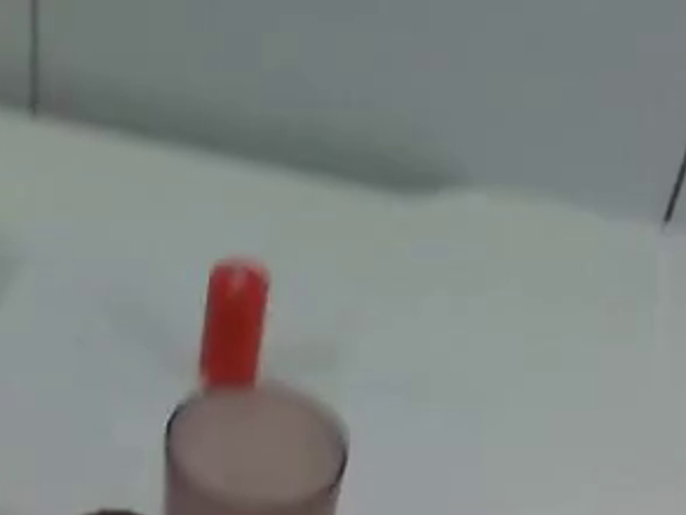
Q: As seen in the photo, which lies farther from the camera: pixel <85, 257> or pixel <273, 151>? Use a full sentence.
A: Ranking pixel <85, 257> and pixel <273, 151> by depth, the farther comes out as pixel <273, 151>.
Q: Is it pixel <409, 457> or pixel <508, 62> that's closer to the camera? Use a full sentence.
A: In this photo, of pixel <409, 457> and pixel <508, 62>, the one closer to the camera is pixel <409, 457>.
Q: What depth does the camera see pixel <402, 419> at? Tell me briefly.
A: The estimated depth of pixel <402, 419> from the camera is 27.8in.
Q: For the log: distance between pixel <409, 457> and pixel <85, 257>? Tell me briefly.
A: The 3D distance between pixel <409, 457> and pixel <85, 257> comes to 8.5in.
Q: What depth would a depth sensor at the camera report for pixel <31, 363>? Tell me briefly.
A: Along the camera's viewing axis, pixel <31, 363> is 27.5in out.
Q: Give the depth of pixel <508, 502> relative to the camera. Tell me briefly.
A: In camera coordinates, pixel <508, 502> has a depth of 26.3in.
